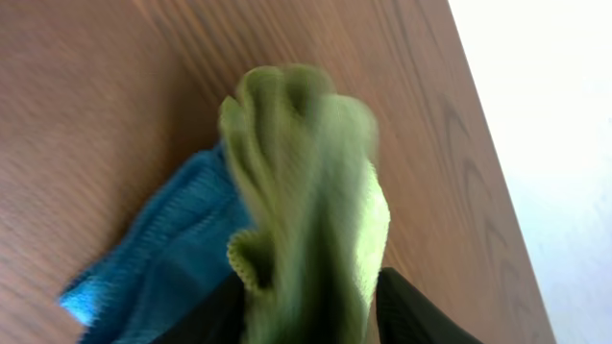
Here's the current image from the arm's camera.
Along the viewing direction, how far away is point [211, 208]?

Roughly 0.149 m.

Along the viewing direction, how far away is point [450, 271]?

Roughly 0.379 m.

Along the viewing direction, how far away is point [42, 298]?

Roughly 0.136 m.

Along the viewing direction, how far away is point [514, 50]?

Roughly 0.402 m.

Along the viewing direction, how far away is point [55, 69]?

Roughly 0.138 m.

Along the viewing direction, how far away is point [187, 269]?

Roughly 0.144 m.

